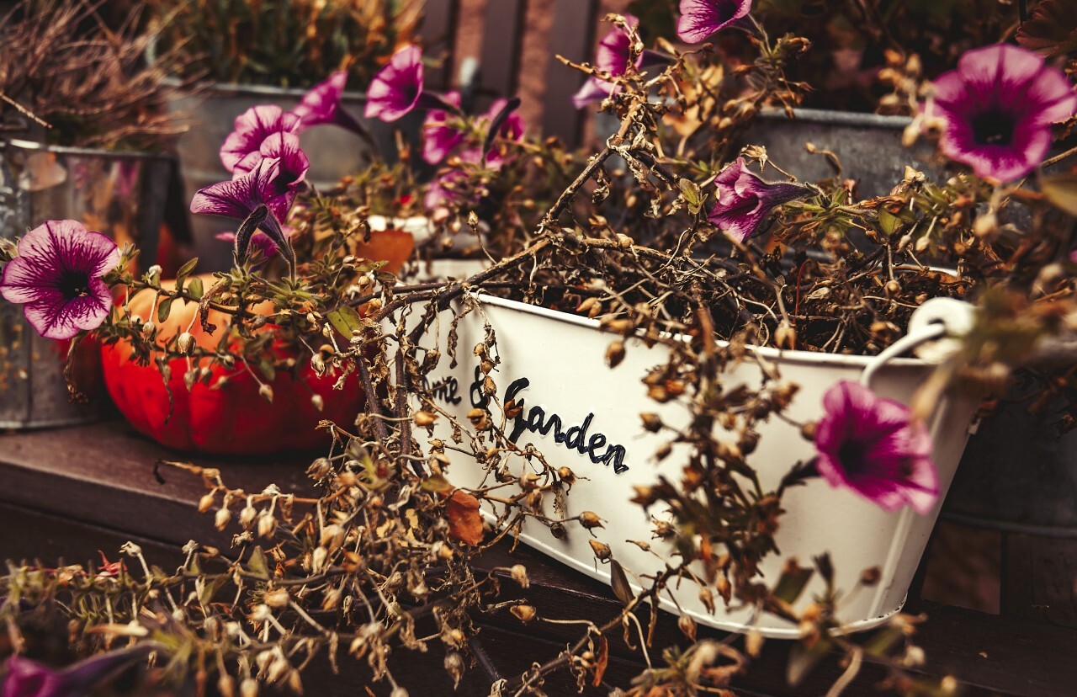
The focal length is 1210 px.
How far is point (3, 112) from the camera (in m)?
0.836
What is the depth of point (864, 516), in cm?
55.5
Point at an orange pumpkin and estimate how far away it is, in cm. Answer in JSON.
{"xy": [237, 395], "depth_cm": 79.5}
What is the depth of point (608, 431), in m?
0.603
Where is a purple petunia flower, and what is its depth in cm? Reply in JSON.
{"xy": [876, 449], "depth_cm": 50.7}
